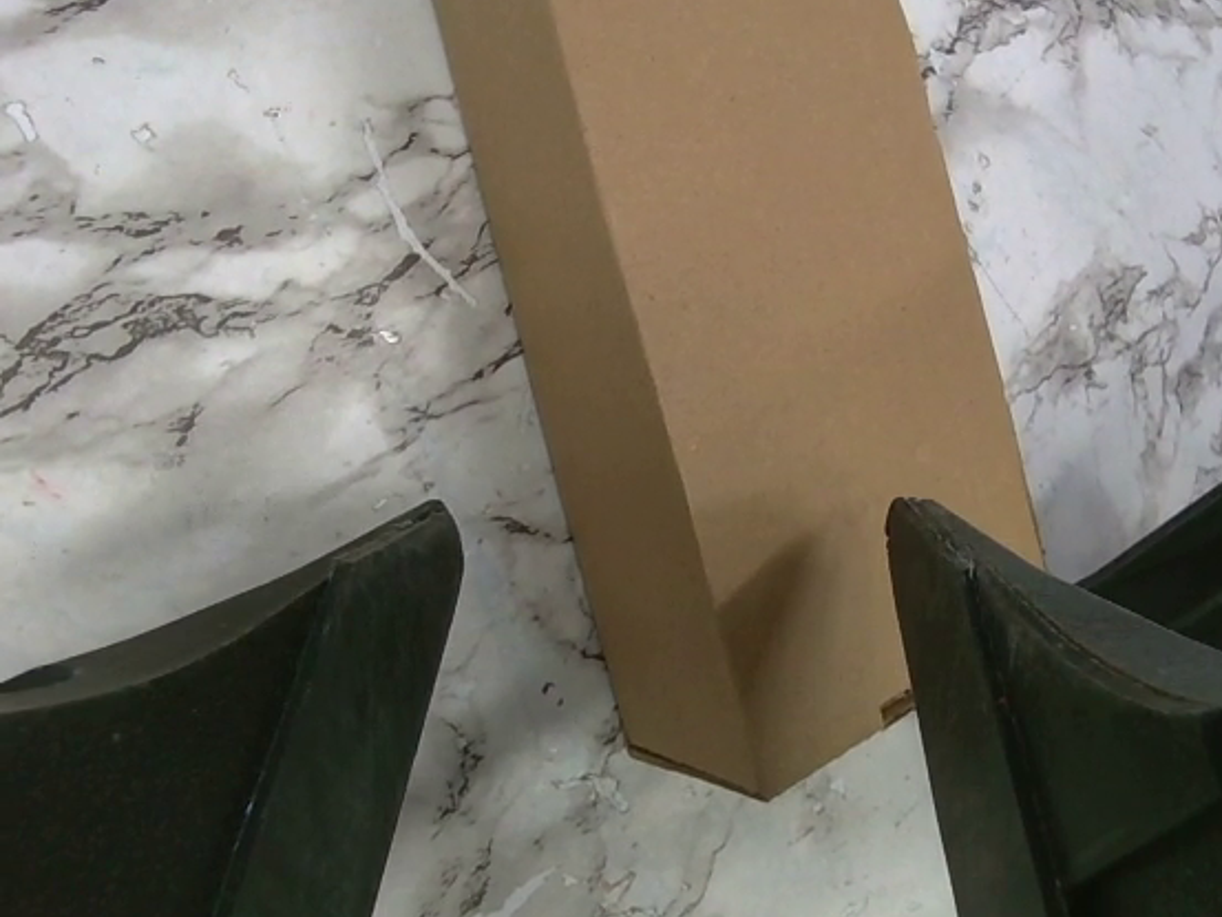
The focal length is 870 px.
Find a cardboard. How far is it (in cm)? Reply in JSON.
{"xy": [730, 235], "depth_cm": 15.9}
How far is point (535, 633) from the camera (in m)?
0.183
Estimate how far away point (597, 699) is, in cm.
18.9
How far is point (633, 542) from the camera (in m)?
0.164
